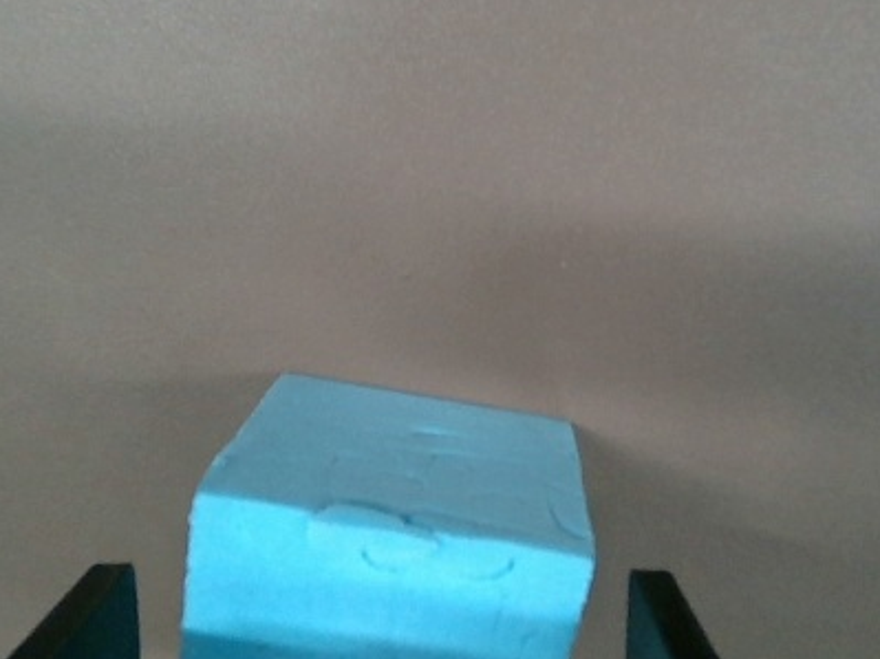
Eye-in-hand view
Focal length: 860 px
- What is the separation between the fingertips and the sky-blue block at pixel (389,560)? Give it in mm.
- About 45mm.
